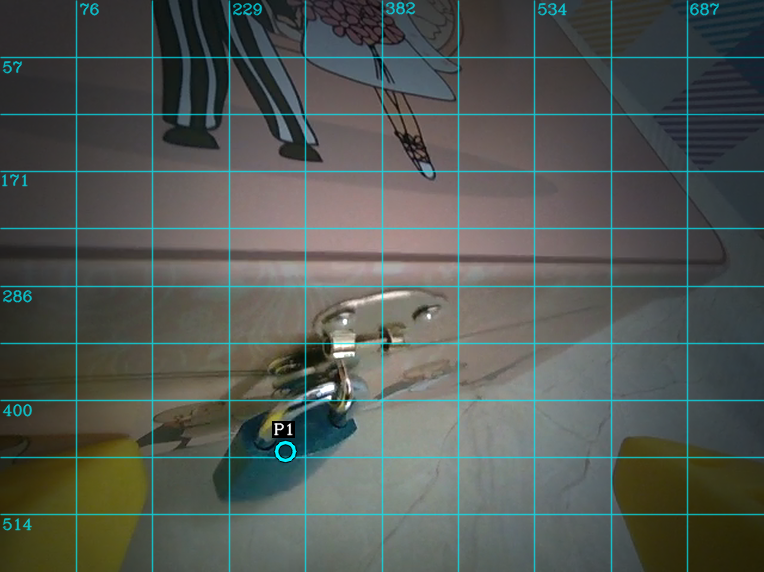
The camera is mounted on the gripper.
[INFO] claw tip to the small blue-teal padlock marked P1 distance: 0.020 m
